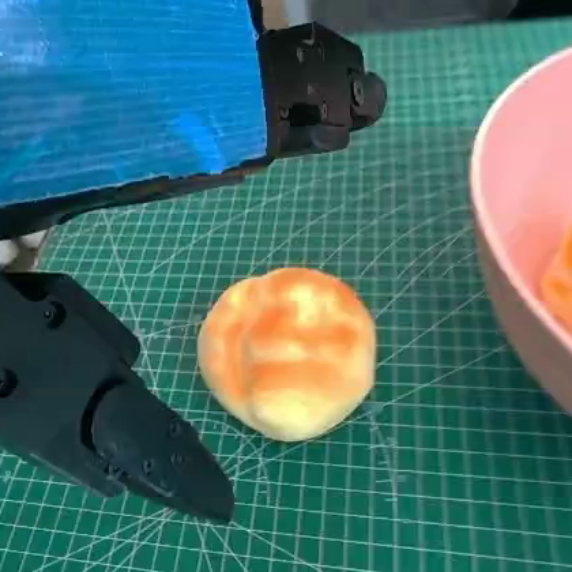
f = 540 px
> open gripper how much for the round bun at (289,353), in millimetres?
75 mm
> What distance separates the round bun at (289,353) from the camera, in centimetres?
20.8 cm
